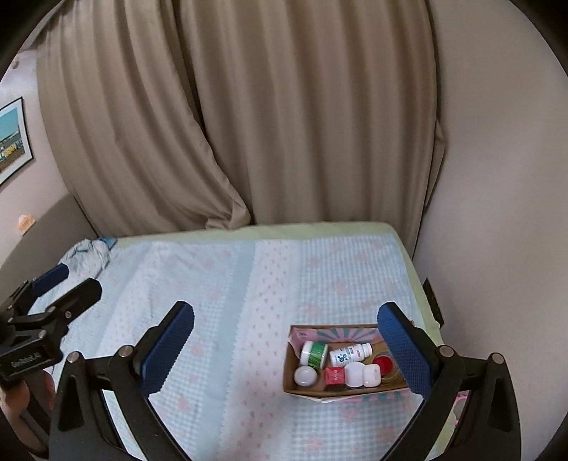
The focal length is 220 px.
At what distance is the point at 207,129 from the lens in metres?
0.74

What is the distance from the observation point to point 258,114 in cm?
70.7

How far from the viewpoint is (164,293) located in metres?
0.73

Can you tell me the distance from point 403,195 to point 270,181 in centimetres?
57.5

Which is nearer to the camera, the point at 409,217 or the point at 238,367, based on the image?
the point at 238,367

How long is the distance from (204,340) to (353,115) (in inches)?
35.77

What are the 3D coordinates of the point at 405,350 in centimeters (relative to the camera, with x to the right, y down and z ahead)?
(5.3, 4.8, 7.7)

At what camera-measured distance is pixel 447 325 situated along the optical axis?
60.7 cm

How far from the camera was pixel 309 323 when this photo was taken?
1.929 feet

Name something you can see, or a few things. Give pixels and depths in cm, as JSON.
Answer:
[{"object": "cardboard box", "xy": [289, 376], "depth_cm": 42.1}, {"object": "bed", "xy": [220, 283], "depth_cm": 74.7}]

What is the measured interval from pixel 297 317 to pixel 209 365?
29.3 cm

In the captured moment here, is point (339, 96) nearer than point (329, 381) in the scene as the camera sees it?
No

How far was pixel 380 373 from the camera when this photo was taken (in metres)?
0.40

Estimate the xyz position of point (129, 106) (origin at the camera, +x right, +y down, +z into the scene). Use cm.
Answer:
(-68.2, -59.0, 63.1)

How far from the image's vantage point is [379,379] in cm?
38.1

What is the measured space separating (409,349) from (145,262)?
107.3cm

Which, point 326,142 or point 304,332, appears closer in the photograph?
point 304,332

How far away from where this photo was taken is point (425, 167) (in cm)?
67.3
